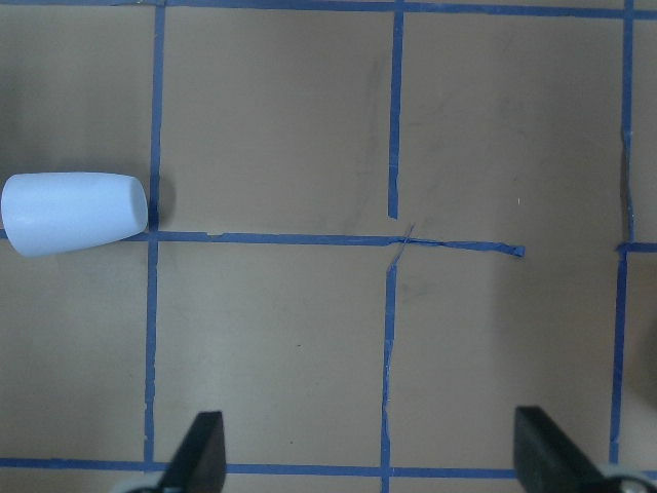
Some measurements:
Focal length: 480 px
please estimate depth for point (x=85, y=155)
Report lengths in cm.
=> About 48.6 cm.
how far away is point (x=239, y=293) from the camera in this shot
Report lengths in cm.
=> About 48.9 cm.
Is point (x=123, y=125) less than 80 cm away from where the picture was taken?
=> Yes.
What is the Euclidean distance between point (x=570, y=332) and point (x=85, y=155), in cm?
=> About 52.9 cm.
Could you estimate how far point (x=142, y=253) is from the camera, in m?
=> About 0.488 m.
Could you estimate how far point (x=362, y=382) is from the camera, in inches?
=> About 19.3 in.
